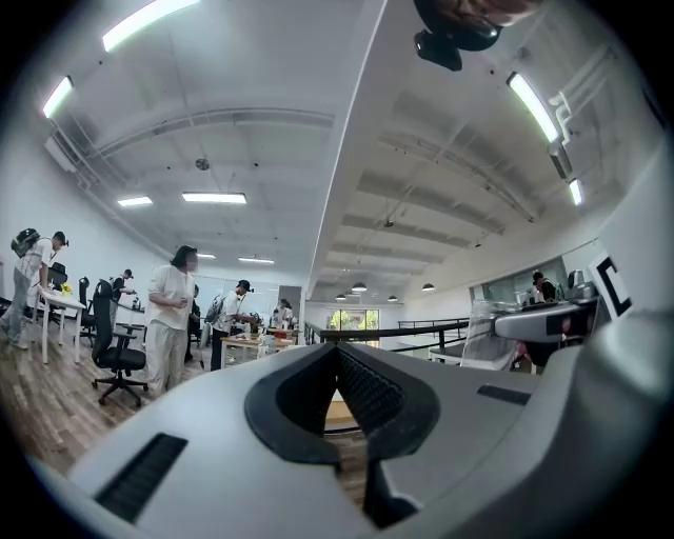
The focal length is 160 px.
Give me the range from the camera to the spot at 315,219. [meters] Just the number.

4.169

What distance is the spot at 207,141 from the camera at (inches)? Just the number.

71.1

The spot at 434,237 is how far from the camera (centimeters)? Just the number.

475.9

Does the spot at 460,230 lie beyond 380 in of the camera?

No

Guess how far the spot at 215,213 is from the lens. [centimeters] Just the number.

368.8

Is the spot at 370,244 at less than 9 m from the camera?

Yes

